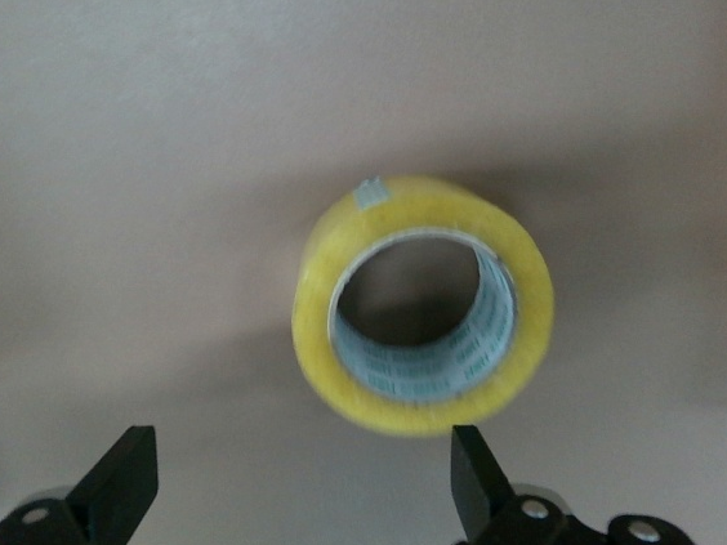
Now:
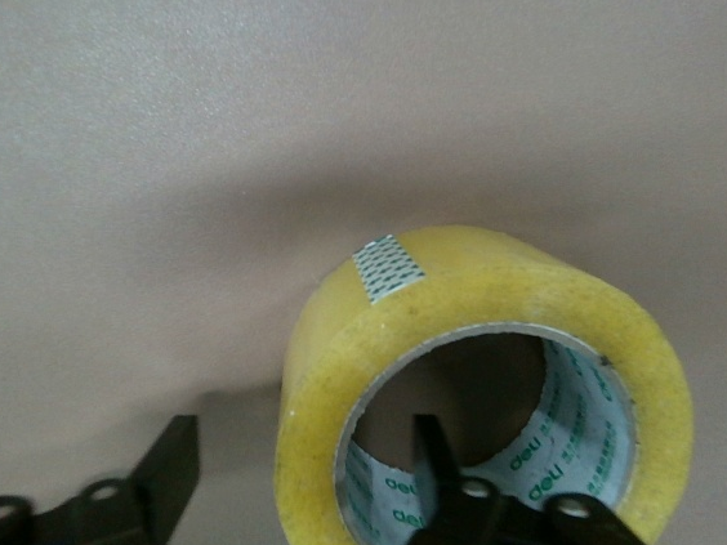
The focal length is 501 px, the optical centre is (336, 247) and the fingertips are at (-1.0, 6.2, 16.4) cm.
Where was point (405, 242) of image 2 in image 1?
[385, 180]
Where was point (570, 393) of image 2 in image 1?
[490, 293]
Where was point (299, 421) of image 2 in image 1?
[309, 280]
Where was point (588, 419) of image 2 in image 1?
[496, 307]
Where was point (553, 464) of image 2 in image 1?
[474, 339]
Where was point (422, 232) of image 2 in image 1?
[398, 176]
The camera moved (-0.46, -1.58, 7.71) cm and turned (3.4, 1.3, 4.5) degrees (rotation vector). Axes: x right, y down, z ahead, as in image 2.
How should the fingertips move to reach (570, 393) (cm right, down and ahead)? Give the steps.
Match in image 1: (490, 293)
Lens distortion: small
Corrected for the turn = (490, 293) rotated by (-3.4, -1.3, -4.5) degrees = (483, 311)
Disparity in x = 483 - 570 = -87 px
Pixels from centre = 483 - 336 = 147 px
Depth = (focal length · move right - pixels from centre · move ahead) / disparity = (501 · (-0.46) - 147 · 7.71) / (-87) = (-230.46 - 1133.37) / (-87) = -1363.83 / (-87) = 15.7 cm
Right of the camera = (x - centre x) · depth / focal length = (570 - 336) · 15.7 / 501 = 7.3 cm
Down from the camera = (y - centre y) · depth / focal length = (393 - 247) · 15.7 / 501 = 4.6 cm
Offset = (right, down, depth) - fingertips = (7.3, 4.6, 15.7) - (-1.0, 6.2, 16.4) = (8.3, -1.6, -0.7) cm
Would closing now pinch that exact spot? no
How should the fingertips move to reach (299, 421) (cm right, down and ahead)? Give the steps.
Match in image 1: (309, 280)
Lens distortion: small
Corrected for the turn = (309, 280) rotated by (-3.4, -1.3, -4.5) degrees = (301, 313)
Disparity in y = 313 - 421 = -108 px
Pixels from centre = 313 - 247 = 66 px
Depth = (focal length · move down - pixels from centre · move ahead) / disparity = (501 · (-1.58) - 66 · 7.71) / (-108) = (-791.58 - 508.86) / (-108) = -1300.44 / (-108) = 12.0 cm
Right of the camera = (x - centre x) · depth / focal length = (299 - 336) · 12.0 / 501 = -0.9 cm
Down from the camera = (y - centre y) · depth / focal length = (421 - 247) · 12.0 / 501 = 4.2 cm
Offset = (right, down, depth) - fingertips = (-0.9, 4.2, 12.0) - (-1.0, 6.2, 16.4) = (0.1, -2.0, -4.4) cm
Would closing now pinch that exact spot? no
